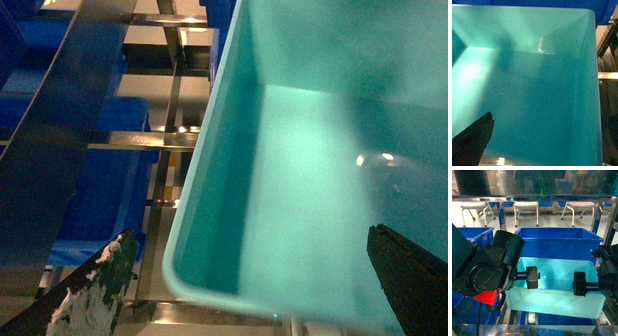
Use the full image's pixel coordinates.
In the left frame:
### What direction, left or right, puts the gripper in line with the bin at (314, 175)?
Right.

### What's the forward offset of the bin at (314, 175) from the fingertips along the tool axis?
5.6 in.

